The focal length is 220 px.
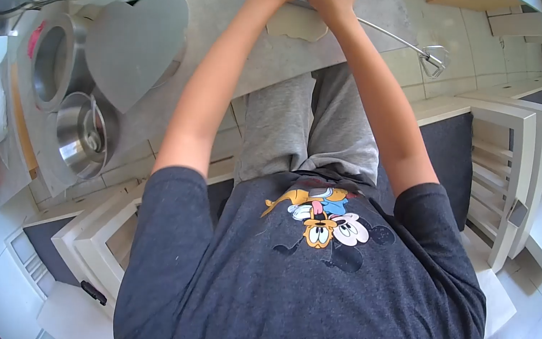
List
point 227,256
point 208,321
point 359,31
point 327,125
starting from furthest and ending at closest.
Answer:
point 327,125 → point 359,31 → point 227,256 → point 208,321

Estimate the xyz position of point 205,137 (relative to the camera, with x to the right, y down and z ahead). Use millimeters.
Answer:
(-70, -34, 226)

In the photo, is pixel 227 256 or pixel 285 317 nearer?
pixel 285 317

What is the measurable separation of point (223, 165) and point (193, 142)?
55.9 cm

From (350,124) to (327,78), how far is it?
4.20 inches

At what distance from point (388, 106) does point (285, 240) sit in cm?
18.8

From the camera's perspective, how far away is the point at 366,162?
17.27 inches

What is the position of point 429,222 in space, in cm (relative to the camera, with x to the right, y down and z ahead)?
(16.1, 5.6, 17.9)

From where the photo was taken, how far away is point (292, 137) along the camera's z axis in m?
0.377

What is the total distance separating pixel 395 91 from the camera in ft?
0.726

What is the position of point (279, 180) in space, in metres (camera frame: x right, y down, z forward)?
(0.014, 0.019, 0.370)

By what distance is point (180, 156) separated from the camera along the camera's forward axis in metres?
0.206

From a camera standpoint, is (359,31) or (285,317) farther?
(359,31)

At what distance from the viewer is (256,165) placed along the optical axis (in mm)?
403

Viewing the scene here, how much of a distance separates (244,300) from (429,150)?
64.3 cm

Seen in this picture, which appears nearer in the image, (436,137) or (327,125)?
(327,125)

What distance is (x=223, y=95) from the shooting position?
237 millimetres

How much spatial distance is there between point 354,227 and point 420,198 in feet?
0.261

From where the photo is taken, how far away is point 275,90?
0.350m

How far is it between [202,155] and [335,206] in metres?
0.164

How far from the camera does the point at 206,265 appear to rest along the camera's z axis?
0.178 meters

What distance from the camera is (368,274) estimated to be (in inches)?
6.48

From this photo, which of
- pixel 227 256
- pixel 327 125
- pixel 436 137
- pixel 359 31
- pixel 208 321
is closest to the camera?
pixel 208 321
